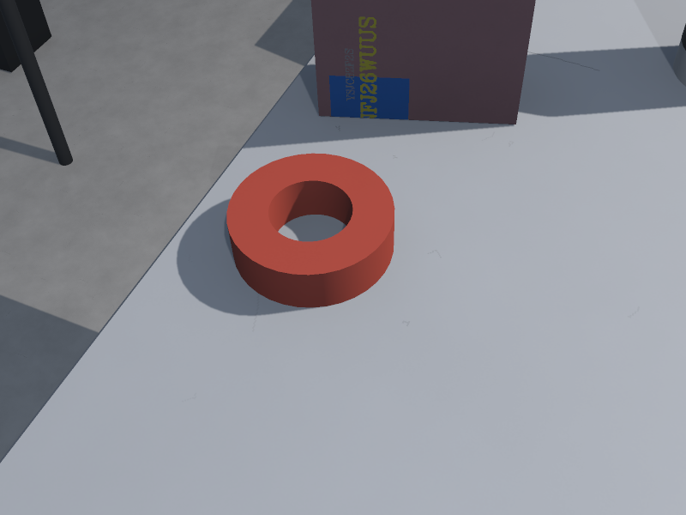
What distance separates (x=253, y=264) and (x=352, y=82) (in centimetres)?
10.6

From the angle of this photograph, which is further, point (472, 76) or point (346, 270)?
point (472, 76)

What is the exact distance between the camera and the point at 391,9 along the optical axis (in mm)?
339

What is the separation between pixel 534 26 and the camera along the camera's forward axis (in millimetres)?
426

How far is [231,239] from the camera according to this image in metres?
0.313

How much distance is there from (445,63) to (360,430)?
0.532 feet

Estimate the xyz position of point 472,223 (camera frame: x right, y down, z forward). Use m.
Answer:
(0.052, -0.014, 0.339)

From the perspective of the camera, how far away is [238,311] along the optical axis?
1.031 feet

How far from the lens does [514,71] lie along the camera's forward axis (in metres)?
0.355

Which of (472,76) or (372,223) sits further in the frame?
(472,76)

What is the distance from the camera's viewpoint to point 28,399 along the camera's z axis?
1348 mm

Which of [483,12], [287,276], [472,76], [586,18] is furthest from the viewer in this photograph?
[586,18]

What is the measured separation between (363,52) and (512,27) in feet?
0.203

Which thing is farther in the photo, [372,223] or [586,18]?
[586,18]

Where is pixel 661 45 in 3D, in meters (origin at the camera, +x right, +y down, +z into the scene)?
(0.155, -0.103, 0.412)

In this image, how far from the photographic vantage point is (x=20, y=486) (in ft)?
0.889

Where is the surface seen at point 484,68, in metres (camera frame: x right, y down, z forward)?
(0.059, -0.079, 0.356)

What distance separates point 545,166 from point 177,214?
1310 millimetres

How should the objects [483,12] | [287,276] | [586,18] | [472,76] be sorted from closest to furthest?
[287,276], [483,12], [472,76], [586,18]

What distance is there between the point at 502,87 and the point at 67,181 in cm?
145.1

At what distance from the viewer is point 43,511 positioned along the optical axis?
0.265m

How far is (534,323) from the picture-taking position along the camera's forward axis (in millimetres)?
306

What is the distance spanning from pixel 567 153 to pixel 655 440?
0.138 meters
